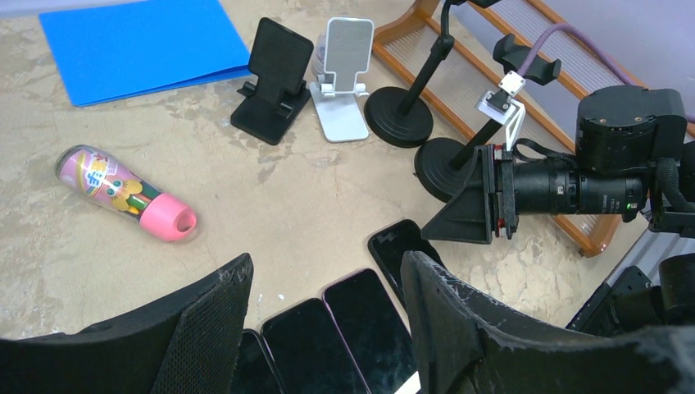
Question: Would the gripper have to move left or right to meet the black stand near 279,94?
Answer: left

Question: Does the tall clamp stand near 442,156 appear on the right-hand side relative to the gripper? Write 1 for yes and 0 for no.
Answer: 1

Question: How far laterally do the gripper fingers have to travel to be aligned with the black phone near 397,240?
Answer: right 6.3 cm

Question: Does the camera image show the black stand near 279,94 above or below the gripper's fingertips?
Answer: above

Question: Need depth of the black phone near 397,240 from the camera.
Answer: 44.0 cm

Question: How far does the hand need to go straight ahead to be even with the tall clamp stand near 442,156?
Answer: 31.7 cm

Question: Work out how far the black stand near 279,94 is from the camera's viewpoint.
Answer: 43.5 cm

